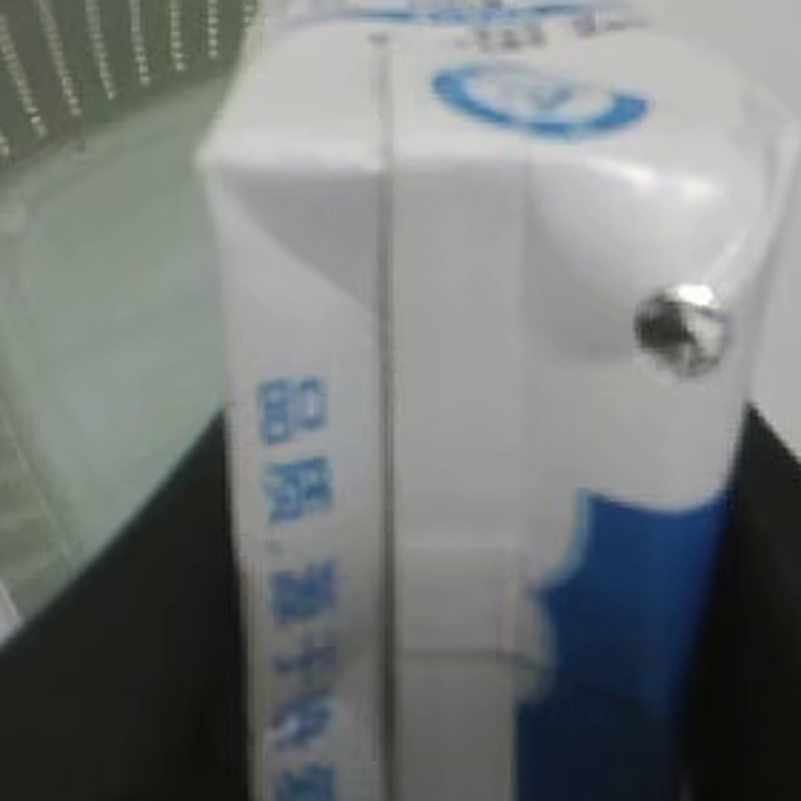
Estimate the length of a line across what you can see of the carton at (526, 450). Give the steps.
Real span ≈ 3.2 cm
Opposite edges: (232, 450), (736, 450)
Span in the image = 736 - 232 = 504 px
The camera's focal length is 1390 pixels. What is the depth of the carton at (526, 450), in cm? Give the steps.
Distance = focal length × real span / span in the image = 1390 × 3.2 / 504 = 8.8 cm
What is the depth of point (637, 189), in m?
0.079
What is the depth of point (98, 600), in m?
0.085
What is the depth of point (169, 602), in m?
0.084
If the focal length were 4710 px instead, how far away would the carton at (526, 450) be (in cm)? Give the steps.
Distance = focal length × real span / span in the image = 4710 × 3.2 / 504 = 29.9 cm
